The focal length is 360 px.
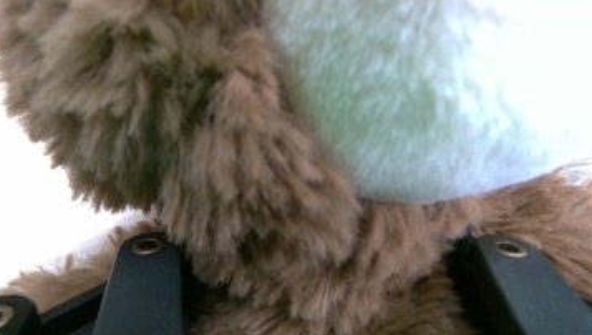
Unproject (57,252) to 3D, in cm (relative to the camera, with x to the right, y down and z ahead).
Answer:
(-11.1, 4.0, 16.1)

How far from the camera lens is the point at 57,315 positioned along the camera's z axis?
0.207 ft

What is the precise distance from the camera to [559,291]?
2.48 inches

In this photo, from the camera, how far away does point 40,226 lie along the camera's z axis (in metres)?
0.16

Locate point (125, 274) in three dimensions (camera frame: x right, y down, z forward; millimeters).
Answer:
(-32, 20, 65)

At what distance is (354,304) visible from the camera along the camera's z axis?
6.4 cm

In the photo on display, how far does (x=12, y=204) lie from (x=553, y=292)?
0.670 ft

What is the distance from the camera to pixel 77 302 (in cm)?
6.6

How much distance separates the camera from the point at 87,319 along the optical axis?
0.221ft

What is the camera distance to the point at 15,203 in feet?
0.54

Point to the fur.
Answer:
[199,136]

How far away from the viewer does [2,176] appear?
0.17 m
